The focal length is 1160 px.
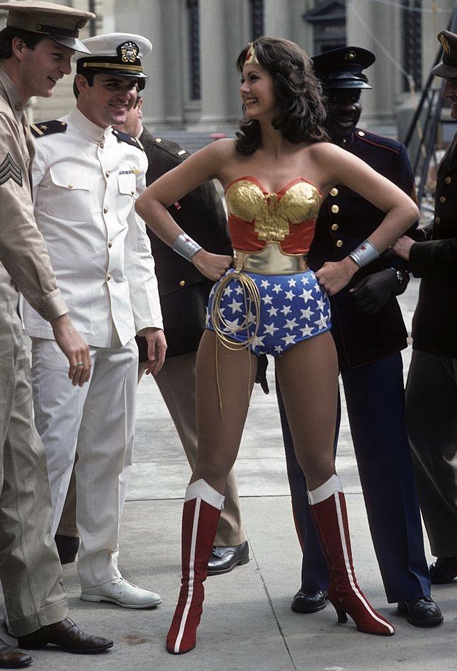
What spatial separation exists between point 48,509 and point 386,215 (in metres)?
1.45

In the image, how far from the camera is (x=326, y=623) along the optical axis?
4.02 meters

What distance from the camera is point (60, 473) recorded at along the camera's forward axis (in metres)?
4.02

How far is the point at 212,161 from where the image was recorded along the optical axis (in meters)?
3.74

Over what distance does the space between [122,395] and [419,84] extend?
40.7m

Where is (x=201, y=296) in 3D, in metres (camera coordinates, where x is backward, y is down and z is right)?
(-4.84, -0.16, -0.11)

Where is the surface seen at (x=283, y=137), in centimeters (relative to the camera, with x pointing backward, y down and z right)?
(-371, -64, 18)

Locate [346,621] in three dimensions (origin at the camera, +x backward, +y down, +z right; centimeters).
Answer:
(-402, 99, 41)

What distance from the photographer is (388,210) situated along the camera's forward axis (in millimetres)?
3744

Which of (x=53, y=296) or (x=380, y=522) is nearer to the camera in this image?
(x=53, y=296)

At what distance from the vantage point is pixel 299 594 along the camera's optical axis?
418cm

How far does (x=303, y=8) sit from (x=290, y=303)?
47.0 metres

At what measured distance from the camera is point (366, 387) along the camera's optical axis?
4.05m

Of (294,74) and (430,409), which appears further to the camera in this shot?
(430,409)

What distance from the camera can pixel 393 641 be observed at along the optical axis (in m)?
3.83

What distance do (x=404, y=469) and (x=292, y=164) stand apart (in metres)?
1.17

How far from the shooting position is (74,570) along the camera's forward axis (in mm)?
4651

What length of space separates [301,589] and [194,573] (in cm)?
60

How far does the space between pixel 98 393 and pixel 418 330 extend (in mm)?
1180

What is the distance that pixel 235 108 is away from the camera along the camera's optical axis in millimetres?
49495
